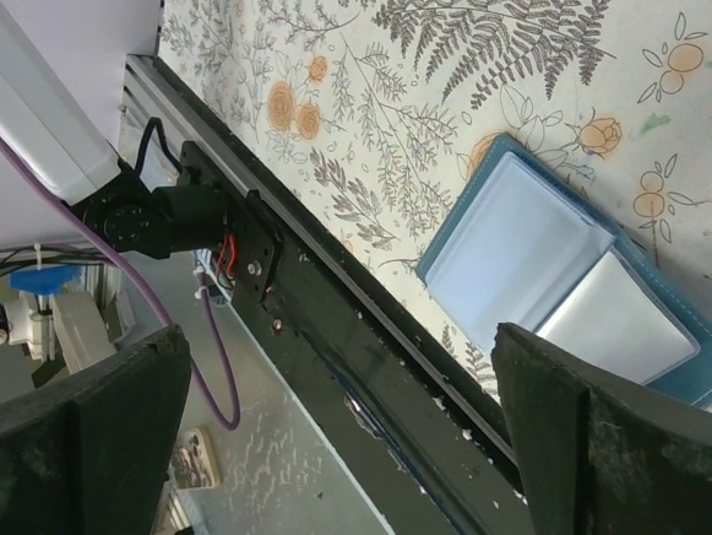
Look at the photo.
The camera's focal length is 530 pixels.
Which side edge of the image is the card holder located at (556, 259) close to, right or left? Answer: right
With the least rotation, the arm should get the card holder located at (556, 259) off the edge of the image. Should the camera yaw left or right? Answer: left
